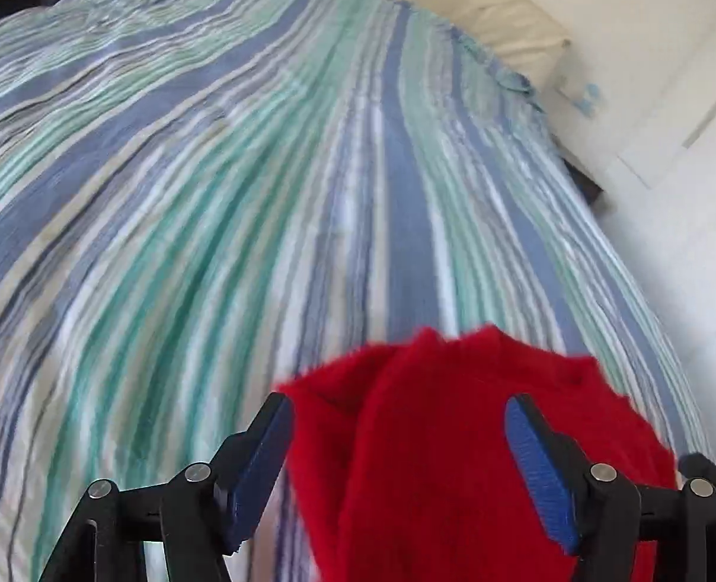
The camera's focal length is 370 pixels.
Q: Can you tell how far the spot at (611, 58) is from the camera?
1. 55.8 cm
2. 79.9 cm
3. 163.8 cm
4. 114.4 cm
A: 4.
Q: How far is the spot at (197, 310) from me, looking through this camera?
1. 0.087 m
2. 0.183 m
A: 2.
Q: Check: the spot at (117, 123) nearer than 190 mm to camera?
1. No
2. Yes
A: 1.
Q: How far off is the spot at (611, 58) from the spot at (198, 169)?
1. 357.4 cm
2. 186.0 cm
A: 2.
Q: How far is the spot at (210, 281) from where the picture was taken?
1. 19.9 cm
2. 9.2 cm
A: 1.
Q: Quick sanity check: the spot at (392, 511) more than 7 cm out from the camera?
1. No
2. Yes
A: 2.
